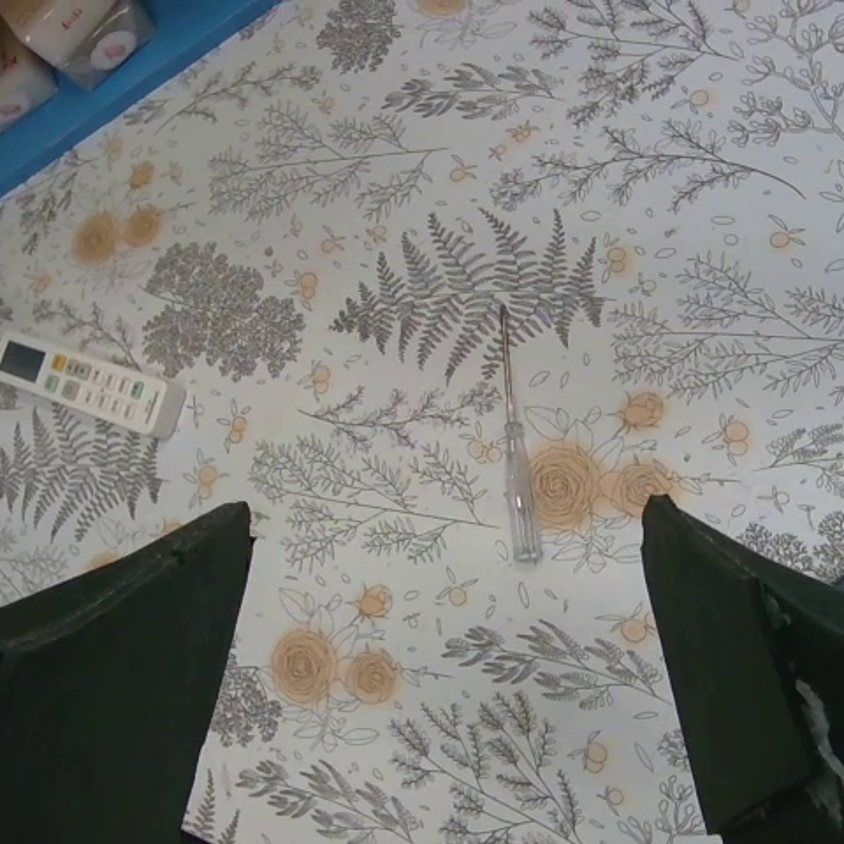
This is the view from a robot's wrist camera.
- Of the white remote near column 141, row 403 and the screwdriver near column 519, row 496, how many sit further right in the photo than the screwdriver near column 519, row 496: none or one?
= none
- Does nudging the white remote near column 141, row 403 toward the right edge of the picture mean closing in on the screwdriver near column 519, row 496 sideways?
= yes
